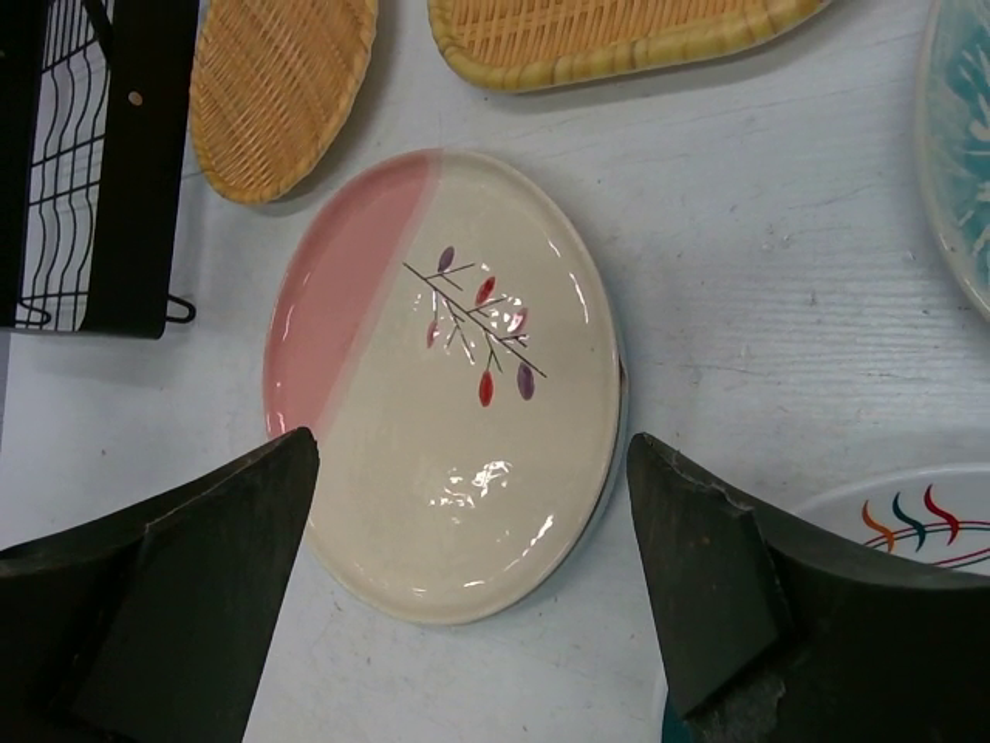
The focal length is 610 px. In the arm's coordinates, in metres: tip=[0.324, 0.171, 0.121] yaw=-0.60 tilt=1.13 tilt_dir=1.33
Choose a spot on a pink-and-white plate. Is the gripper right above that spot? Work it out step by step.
Pink-and-white plate: pixel (449, 372)
Going straight down, the gripper lands at: (616, 451)
Offset right in the picture ~ -0.079 m
Offset up in the picture ~ 0.033 m
Picture right, in the arm's axes = (cos(yaw), sin(yaw)) = (cos(-0.60), sin(-0.60)) = (0.825, -0.565)
Picture up, in the arm's axes = (-sin(yaw), cos(yaw)) = (0.565, 0.825)
Move = offset right * picture right + offset up * picture up = -0.079 * (0.825, -0.565) + 0.033 * (0.565, 0.825) = (-0.047, 0.072) m
New position = tip + move = (0.324, 0.171) + (-0.047, 0.072) = (0.277, 0.243) m
Length of the move = sqrt((-0.047)**2 + 0.072**2) = 0.086 m
Lined up (within 0.02 m)? 0.086 >= 0.02, so no
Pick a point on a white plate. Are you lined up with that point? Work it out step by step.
White plate: pixel (913, 534)
Going straight down, the gripper lands at: (616, 451)
Offset right in the picture ~ 0.087 m
Offset up in the picture ~ -0.024 m
Picture right, in the arm's axes = (cos(yaw), sin(yaw)) = (cos(-0.60), sin(-0.60)) = (0.825, -0.565)
Picture up, in the arm's axes = (-sin(yaw), cos(yaw)) = (0.565, 0.825)
Move = offset right * picture right + offset up * picture up = 0.087 * (0.825, -0.565) + (-0.024) * (0.565, 0.825) = (0.058, -0.069) m
New position = tip + move = (0.324, 0.171) + (0.058, -0.069) = (0.382, 0.102) m
Length of the move = sqrt(0.058**2 + (-0.069)**2) = 0.090 m
Lined up (within 0.02 m)? 0.090 >= 0.02, so no
